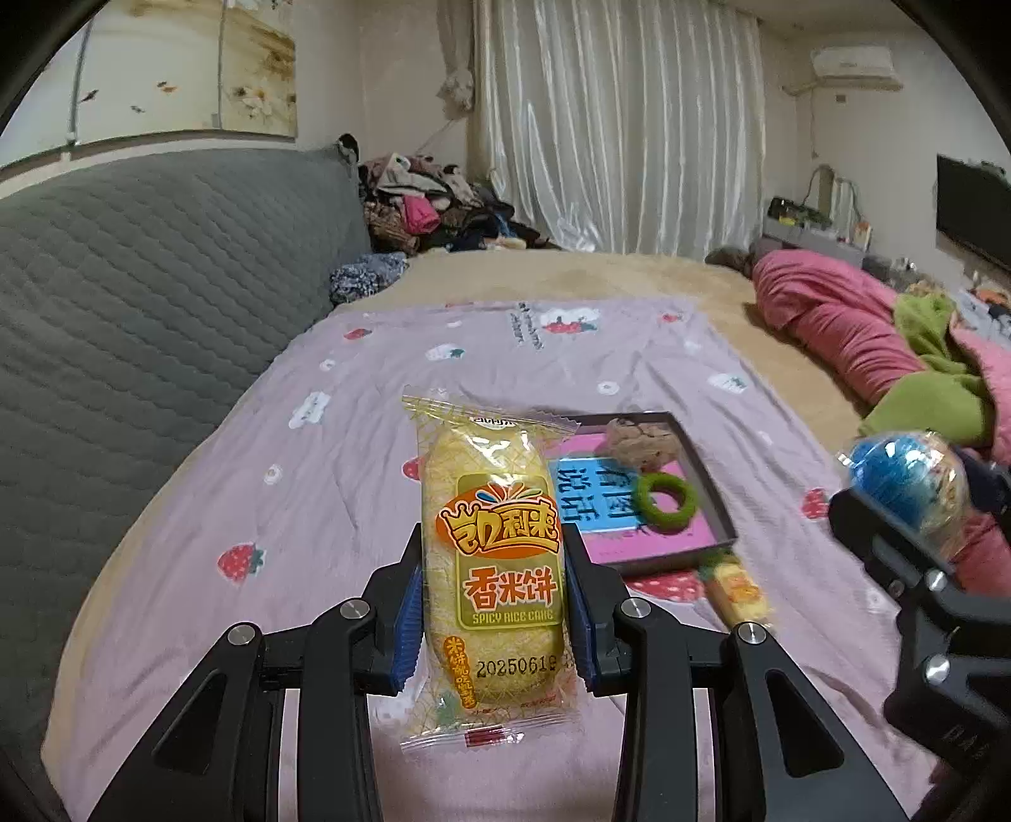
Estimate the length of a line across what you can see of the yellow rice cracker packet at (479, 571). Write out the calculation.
Physical size ≈ 3.6 cm
Edges: (423, 571), (564, 571)
Apparent size = 564 − 423 = 141 px
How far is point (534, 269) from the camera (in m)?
1.259
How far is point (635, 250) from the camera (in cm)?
241.3
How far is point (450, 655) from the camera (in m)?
0.084
